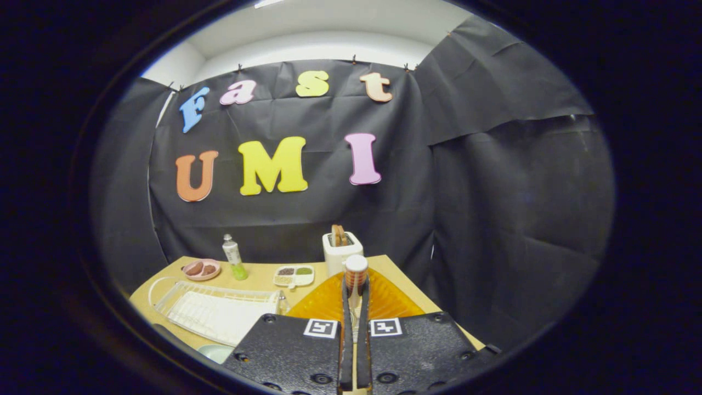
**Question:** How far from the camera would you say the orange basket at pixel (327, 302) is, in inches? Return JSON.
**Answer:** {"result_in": 3.6}

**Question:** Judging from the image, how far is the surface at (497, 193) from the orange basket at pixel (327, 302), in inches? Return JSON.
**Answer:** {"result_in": 28.4}

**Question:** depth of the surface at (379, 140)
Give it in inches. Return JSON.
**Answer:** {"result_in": 34.5}

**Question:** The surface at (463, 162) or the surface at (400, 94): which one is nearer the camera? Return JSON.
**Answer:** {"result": "surface at (463, 162)"}

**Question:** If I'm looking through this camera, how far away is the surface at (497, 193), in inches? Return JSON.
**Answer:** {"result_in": 20.6}

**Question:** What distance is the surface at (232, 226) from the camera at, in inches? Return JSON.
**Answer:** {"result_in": 28.1}

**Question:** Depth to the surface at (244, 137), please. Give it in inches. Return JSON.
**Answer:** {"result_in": 27.5}

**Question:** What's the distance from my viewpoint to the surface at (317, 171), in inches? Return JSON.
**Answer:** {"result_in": 32.5}

